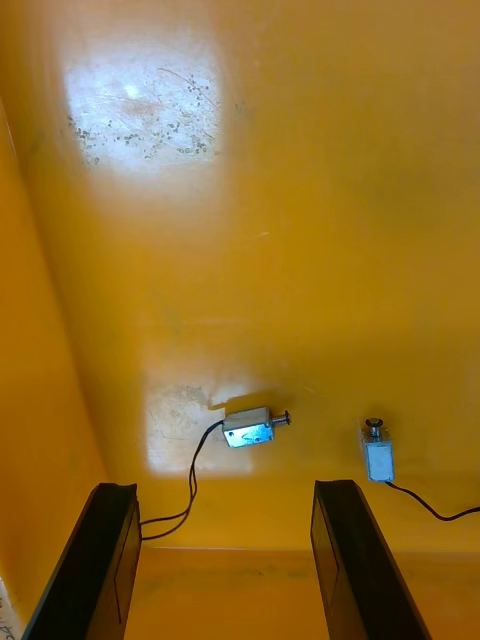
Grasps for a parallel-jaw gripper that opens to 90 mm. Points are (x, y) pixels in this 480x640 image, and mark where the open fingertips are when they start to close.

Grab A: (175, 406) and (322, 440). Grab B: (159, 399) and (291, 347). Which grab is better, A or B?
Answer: A

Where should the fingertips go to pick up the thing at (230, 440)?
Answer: [[237, 394], [261, 454]]

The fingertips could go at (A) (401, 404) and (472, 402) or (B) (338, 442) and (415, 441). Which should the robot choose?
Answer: B

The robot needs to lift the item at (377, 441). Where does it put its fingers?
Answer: [[336, 449], [415, 441]]

